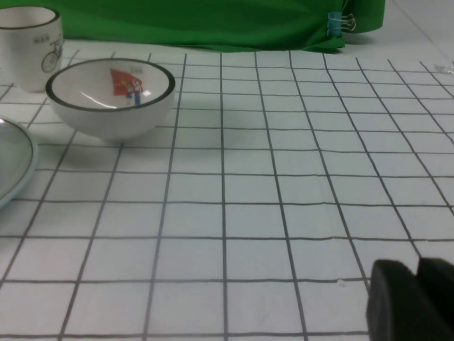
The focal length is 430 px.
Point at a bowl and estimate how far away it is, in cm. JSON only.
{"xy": [110, 95], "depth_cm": 43.8}
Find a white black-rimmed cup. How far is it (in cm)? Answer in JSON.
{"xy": [21, 29], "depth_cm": 44.6}
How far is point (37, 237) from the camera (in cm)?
31.2
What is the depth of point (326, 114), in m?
0.51
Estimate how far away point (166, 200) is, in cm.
35.8
